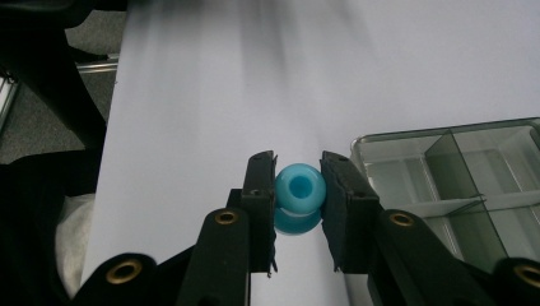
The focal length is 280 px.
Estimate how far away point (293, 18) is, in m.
0.30
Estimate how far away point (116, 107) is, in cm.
25.1
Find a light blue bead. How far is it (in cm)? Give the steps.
Pixel: (301, 186)
Edge pixels: (300, 163), (300, 214)
Apparent size = 214 - 163 = 51 px
Physical size: about 1.5 cm
Distance = focal length * physical size / apparent size = 280 * 1.5 / 51 = 8.2 cm
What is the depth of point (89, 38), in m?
1.24
